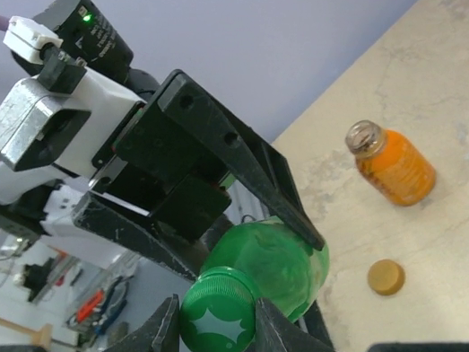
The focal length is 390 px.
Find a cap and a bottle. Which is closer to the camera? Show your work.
Cap: pixel (216, 318), depth ≈ 13.0 cm
Bottle: pixel (390, 162), depth ≈ 41.9 cm
Depths: 13.0 < 41.9
Closer to the camera: cap
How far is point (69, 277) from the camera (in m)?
1.55
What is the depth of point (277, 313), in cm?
11.4
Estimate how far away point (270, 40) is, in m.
0.67
